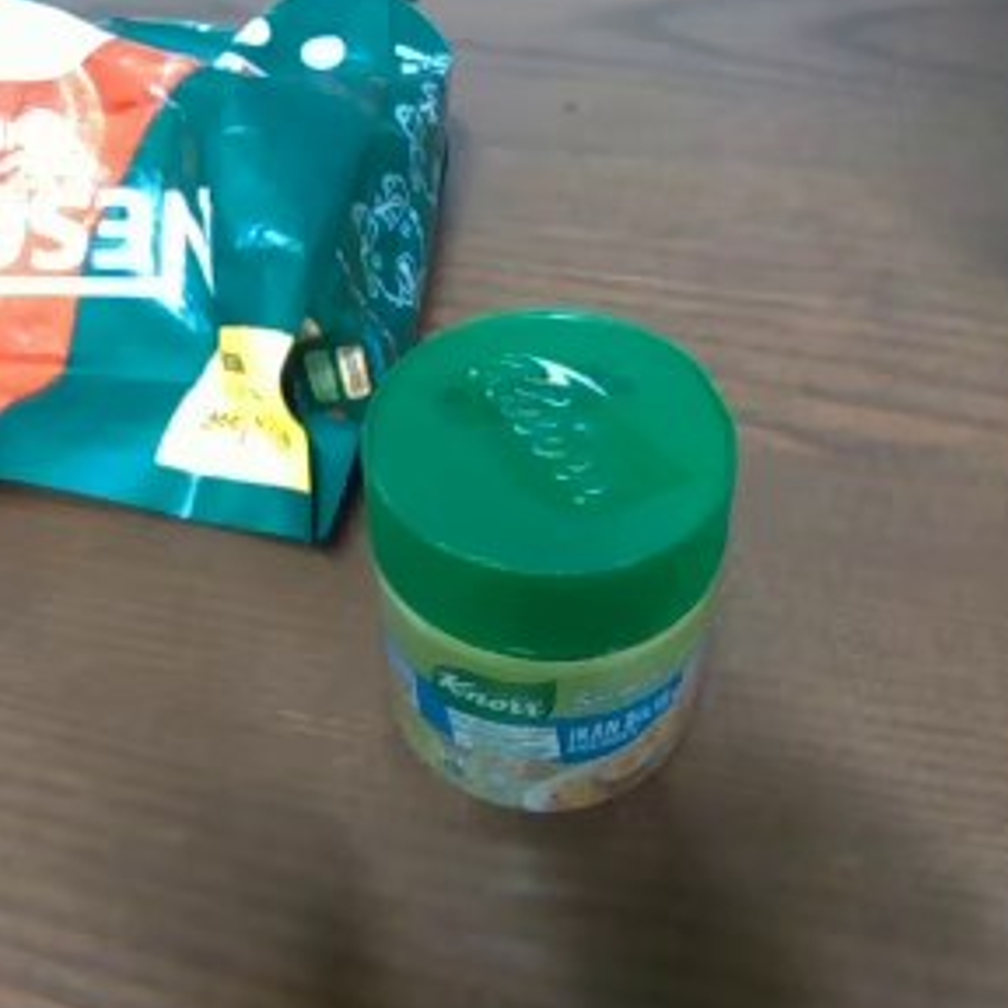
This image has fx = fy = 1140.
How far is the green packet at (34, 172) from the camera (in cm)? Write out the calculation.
Actual span ≈ 12.4 cm
Edge pixels: (2, 477), (52, 7)
Apparent span = √((52 − 2)² + (477 − 7)²) = 473 px
Depth = focal length × actual span ÷ apparent span = 1140 × 12.4 ÷ 473 = 29.9 cm
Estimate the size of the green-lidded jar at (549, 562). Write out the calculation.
Actual span ≈ 9.9 cm
Edge pixels: (549, 313), (549, 810)
Apparent span = 810 − 313 = 497 px
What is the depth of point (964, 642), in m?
0.264
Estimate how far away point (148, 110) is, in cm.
28.9
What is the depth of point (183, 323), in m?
0.290
